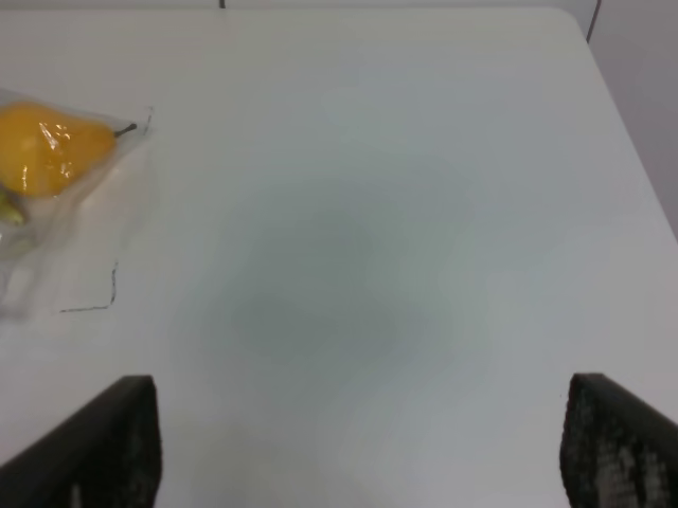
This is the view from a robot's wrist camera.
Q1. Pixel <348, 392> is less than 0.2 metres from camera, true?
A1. Nope

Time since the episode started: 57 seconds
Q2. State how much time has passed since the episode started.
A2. 57 seconds

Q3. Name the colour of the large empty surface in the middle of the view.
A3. Pale greyish white

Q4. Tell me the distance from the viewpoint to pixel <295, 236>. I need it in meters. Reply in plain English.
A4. Pixel <295, 236> appears at a camera distance of 0.499 metres.

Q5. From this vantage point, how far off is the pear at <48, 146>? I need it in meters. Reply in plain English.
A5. The z-distance from the camera to the pear at <48, 146> is 0.507 metres.

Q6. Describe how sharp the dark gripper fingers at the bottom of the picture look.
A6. The gripper fingers look blurry and out of focus.

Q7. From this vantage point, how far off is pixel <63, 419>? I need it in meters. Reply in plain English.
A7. In camera coordinates, pixel <63, 419> has a depth of 0.401 metres.

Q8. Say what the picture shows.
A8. A mostly empty pale tabletop with a clear plastic bag holding a pear-shaped item at the left edge, and two dark gripper fingers at the bottom corners.

